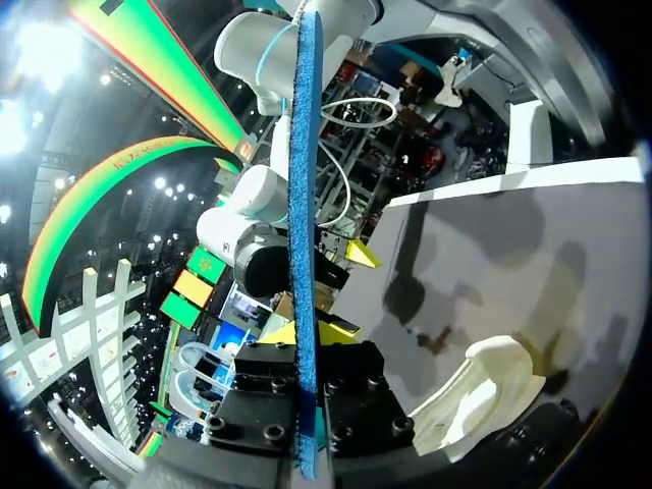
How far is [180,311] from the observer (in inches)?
241.39

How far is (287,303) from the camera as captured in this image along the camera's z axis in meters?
3.038

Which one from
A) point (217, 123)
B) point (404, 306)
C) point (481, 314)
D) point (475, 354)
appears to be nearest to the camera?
point (475, 354)

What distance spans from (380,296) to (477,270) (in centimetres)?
33.1

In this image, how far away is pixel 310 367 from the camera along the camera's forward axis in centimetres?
7.2

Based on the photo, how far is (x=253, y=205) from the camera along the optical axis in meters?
0.396

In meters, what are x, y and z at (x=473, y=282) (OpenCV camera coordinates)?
(0.264, 0.068, 0.291)

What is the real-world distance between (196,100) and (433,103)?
16.319 ft

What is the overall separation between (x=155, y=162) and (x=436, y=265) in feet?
17.627

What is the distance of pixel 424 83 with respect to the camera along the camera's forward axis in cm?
275.7

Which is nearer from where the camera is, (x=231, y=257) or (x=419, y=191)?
(x=231, y=257)

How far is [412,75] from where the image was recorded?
3.057 m

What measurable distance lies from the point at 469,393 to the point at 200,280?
7.676 meters

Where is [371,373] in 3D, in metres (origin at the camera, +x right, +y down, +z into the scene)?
(0.022, 0.052, 0.073)

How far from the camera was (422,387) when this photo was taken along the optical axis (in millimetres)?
267

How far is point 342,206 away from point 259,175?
192.0 centimetres

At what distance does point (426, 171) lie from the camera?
2171 mm

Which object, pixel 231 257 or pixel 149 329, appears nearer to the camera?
pixel 231 257

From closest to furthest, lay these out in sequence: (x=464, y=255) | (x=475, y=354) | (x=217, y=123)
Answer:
(x=475, y=354) < (x=464, y=255) < (x=217, y=123)

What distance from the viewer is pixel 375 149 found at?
7.366ft

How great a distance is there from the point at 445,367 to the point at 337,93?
2.594 meters

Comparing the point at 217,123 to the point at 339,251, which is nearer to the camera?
the point at 339,251

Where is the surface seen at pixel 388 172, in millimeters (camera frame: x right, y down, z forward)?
(819, -799, 2294)
